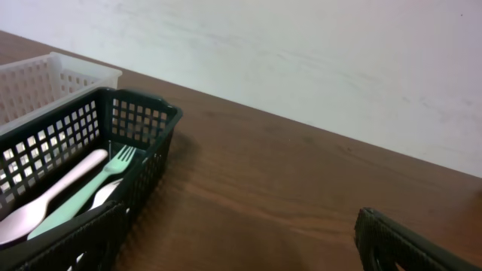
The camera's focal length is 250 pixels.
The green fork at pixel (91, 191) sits 10.0 inches from the gripper's fingertips.
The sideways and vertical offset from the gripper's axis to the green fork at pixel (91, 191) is 6.7 inches left and 4.1 inches down.
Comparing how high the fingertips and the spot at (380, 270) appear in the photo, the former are higher.
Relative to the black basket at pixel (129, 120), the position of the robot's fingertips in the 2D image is lower.
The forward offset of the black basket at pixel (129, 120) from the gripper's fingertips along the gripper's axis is 10.2 inches.
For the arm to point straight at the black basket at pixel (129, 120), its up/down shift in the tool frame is 2.2 inches down.
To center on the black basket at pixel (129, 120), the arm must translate left.
